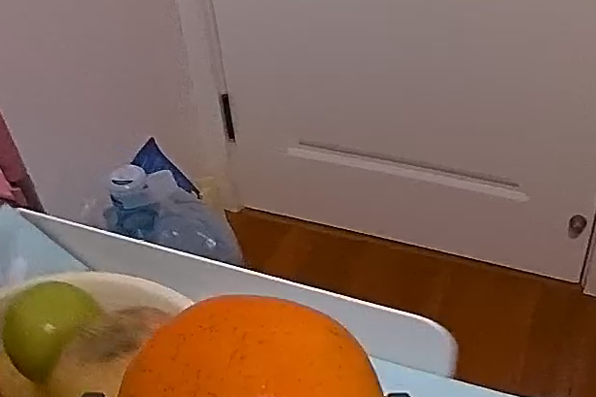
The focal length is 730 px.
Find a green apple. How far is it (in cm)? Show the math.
Position in the image: (44, 315)
Endpoints: (10, 360), (74, 284)
Size in the image = √((74 − 10)² + (360 − 284)²) = 99 px
True size ≈ 5.0 cm
Depth = focal length × true size ÷ size in the image = 730 × 5.0 ÷ 99 = 36.9 cm
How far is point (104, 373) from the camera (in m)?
0.293
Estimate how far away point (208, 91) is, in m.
1.465
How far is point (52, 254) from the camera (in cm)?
42.6
